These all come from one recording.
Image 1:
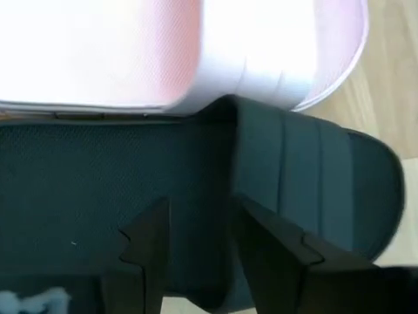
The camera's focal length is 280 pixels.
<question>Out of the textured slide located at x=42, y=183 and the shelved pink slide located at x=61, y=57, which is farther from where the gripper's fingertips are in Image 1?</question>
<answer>the shelved pink slide</answer>
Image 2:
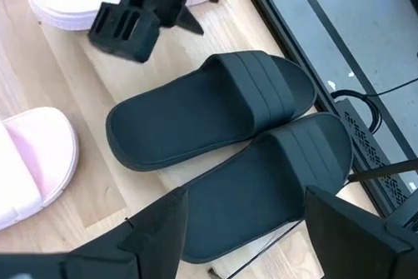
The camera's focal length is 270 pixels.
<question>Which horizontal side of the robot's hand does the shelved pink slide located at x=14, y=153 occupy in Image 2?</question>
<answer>left</answer>
